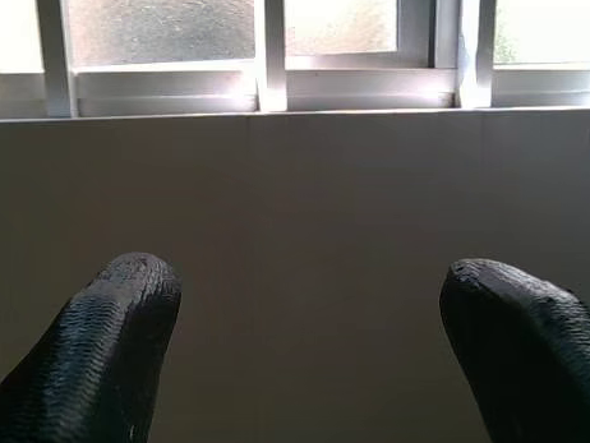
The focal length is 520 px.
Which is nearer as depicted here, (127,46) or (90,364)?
(90,364)

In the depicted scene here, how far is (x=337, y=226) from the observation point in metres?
0.398

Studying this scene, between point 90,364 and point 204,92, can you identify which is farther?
point 204,92

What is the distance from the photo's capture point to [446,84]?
48.0 cm

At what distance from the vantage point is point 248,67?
1.446 feet

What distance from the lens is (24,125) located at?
33.2cm

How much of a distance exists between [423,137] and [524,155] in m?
0.089

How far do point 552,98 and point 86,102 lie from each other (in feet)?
1.408

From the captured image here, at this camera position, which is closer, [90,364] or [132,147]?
[90,364]

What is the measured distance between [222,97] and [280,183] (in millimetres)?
109

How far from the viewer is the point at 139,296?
8.0cm

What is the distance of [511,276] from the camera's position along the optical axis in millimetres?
87

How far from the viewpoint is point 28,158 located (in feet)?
1.106

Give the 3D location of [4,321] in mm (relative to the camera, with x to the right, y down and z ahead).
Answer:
(-205, 70, 359)

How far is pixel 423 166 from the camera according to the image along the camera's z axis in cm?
40.3

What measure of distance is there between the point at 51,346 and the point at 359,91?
429 millimetres

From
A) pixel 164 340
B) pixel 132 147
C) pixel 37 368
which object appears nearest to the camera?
pixel 37 368

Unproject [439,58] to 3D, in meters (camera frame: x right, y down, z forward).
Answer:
(0.133, -0.150, 0.481)

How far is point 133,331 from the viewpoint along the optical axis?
0.073m

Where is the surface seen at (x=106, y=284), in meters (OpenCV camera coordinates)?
(-0.029, 0.010, 0.079)

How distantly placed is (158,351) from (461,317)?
5.4 cm

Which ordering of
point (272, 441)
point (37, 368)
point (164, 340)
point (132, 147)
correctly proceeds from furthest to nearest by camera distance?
point (272, 441) > point (132, 147) > point (164, 340) > point (37, 368)

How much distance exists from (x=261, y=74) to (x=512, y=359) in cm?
37.9
